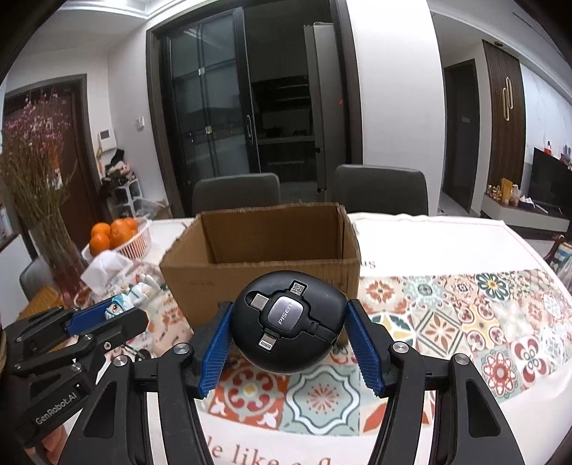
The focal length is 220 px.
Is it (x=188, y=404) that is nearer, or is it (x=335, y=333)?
(x=188, y=404)

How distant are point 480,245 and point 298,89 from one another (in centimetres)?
263.7

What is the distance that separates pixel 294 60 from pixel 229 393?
10.002 feet

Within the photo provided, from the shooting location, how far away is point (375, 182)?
0.78 m

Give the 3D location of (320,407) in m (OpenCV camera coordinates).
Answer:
(0.040, 0.204, 0.200)

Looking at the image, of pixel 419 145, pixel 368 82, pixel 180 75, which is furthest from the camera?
pixel 180 75

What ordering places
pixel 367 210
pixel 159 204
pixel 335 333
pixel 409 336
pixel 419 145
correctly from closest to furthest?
pixel 335 333 → pixel 409 336 → pixel 367 210 → pixel 419 145 → pixel 159 204

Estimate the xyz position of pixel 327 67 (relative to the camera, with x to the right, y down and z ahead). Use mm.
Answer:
(289, -1194, 1254)

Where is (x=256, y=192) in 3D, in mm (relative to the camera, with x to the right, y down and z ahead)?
(-105, -140, 773)

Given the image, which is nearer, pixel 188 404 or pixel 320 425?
pixel 188 404

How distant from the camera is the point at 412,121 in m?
1.14

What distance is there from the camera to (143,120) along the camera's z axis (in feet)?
4.66

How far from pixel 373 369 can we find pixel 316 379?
8.58 inches

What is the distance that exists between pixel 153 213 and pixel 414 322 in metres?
1.90

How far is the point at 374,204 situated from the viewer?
0.79 metres

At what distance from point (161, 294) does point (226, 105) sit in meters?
1.47

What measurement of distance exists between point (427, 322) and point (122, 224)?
2.447 feet

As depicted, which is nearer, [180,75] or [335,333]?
[335,333]

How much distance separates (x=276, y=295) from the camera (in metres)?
0.10

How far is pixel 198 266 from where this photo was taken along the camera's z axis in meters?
0.22

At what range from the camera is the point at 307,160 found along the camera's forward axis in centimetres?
280.4

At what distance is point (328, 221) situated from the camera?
0.34 m

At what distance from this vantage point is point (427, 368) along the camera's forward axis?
0.06 meters
